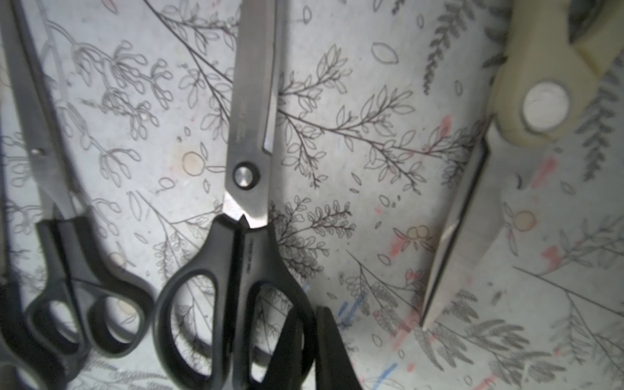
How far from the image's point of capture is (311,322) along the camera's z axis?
8.6 centimetres

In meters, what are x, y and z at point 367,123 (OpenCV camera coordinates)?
(0.022, -0.025, 0.083)

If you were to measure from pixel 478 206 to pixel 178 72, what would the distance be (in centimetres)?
12.1

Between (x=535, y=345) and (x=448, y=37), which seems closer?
(x=448, y=37)

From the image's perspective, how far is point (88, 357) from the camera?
106 millimetres

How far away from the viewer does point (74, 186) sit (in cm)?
9.0

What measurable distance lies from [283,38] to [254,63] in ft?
0.04

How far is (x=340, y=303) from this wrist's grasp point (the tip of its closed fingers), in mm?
15

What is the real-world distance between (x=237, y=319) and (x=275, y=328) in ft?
0.08

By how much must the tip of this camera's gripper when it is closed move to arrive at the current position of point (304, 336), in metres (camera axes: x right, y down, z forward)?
(-0.002, 0.001, -0.009)

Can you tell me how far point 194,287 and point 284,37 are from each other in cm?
10.2

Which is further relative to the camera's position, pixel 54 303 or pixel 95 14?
pixel 54 303

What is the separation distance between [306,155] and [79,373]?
0.490 feet

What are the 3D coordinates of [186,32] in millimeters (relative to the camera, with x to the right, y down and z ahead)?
(-44, -55, 79)

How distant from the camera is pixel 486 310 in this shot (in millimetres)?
95

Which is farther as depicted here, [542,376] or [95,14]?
[542,376]

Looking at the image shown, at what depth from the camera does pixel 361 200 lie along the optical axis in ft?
0.29

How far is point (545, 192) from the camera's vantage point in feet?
0.28

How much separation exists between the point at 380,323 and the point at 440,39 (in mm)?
107

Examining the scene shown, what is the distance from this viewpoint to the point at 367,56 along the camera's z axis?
0.08 meters

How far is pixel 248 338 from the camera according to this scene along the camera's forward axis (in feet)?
0.28

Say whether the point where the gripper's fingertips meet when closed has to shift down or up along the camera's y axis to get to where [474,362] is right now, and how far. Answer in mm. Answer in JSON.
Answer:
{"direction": "down", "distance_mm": 21}

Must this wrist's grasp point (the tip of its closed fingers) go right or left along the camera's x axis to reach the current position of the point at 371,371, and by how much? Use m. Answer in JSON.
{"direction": "right", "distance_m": 0.029}

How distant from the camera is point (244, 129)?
8.0 centimetres

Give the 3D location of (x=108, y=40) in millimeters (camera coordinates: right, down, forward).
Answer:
(-74, -53, 80)
